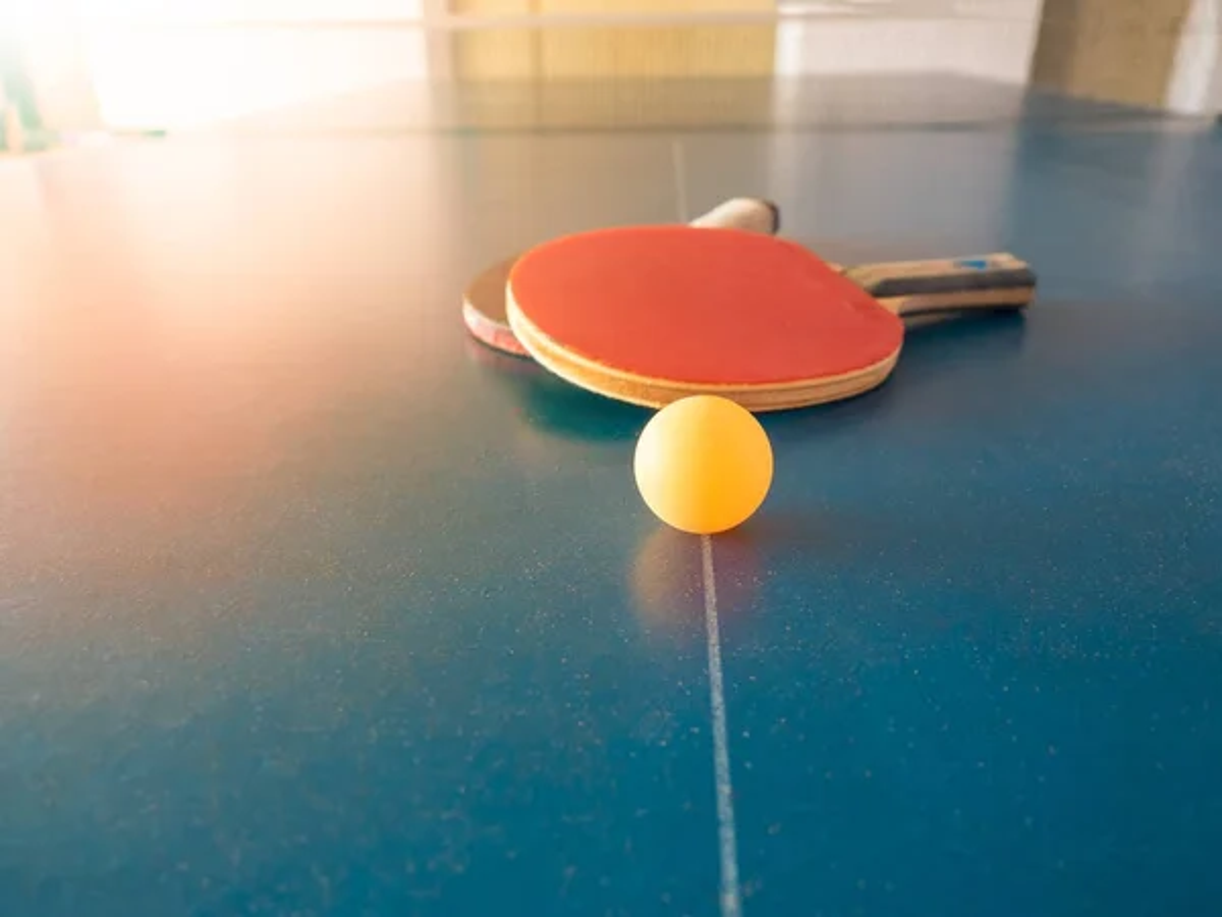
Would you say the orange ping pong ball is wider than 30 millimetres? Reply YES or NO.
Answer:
YES.
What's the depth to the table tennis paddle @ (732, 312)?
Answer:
It's roughly 578 millimetres from the lens.
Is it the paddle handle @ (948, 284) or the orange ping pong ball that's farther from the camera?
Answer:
The paddle handle, it's more distant.
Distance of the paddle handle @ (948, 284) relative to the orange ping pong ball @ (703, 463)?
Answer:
The distance is about 228 millimetres.
